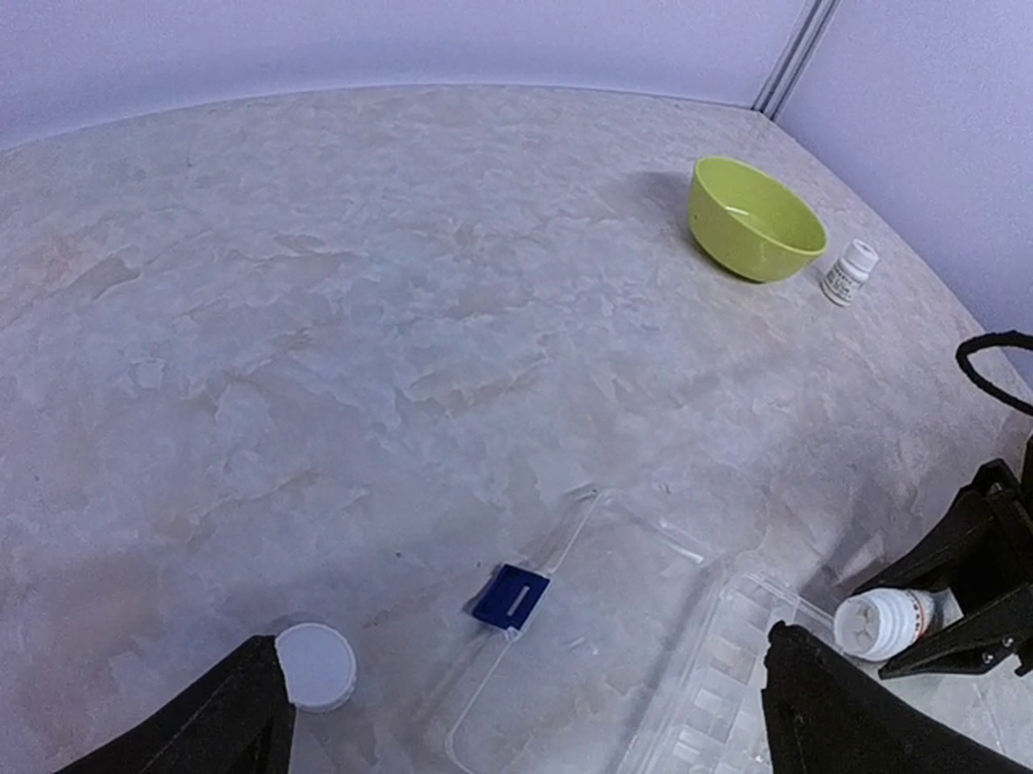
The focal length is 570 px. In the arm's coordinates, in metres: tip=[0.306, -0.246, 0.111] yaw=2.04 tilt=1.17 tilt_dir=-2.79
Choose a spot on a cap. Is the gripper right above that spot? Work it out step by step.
Cap: at (317, 663)
Going straight down, the gripper lands at: (445, 724)
Offset right in the picture ≈ -0.044 m
Offset up in the picture ≈ 0.015 m
Picture right, in the arm's axes = (cos(yaw), sin(yaw)) = (cos(2.04), sin(2.04)) = (-0.452, 0.892)
Picture up, in the arm's axes = (-sin(yaw), cos(yaw)) = (-0.892, -0.452)
Move = offset right · picture right + offset up · picture up = -0.044 · (-0.452, 0.892) + 0.015 · (-0.892, -0.452) = (0.007, -0.046) m
Target = tip + move = (0.306, -0.246) + (0.007, -0.046) = (0.313, -0.292) m
Distance to move = √(0.007² + (-0.046)²) = 0.047 m
Lined up (within 0.02 m)? 0.047 ≥ 0.02, so no
